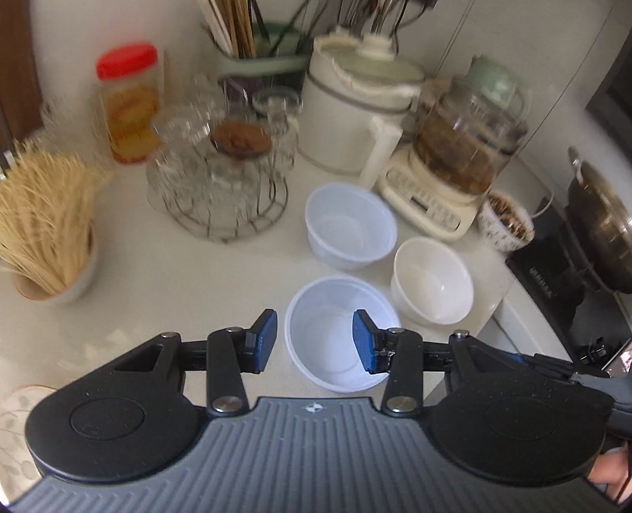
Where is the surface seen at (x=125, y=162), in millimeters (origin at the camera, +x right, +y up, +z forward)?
(-290, 130, 368)

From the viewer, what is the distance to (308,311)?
0.302m

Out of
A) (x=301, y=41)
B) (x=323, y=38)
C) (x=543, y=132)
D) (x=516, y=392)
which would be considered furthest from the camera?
(x=543, y=132)

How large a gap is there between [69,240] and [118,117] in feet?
0.638

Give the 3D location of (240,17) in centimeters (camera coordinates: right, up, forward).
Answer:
(-9.9, 30.3, 29.2)

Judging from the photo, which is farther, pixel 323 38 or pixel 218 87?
pixel 323 38

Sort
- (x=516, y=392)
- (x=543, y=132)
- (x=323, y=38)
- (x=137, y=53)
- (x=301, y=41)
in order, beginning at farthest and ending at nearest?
(x=543, y=132)
(x=301, y=41)
(x=323, y=38)
(x=137, y=53)
(x=516, y=392)

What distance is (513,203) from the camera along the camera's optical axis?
18.64 inches

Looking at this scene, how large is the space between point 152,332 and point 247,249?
5.86 inches

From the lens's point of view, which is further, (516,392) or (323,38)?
(323,38)

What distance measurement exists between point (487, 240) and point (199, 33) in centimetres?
59.1

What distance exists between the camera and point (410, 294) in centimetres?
36.5

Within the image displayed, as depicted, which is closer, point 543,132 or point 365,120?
point 365,120

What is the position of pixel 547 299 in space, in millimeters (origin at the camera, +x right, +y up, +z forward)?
(440, -97, 426)

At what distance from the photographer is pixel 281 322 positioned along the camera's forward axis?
0.308 metres

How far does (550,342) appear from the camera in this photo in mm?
387

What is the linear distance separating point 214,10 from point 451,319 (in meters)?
0.485

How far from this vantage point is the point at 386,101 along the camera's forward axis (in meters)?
0.351

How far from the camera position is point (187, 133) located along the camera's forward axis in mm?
252

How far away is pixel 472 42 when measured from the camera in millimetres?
695

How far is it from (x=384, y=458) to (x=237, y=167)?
27.5 centimetres

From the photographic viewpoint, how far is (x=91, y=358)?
223 mm

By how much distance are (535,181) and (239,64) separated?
0.883m
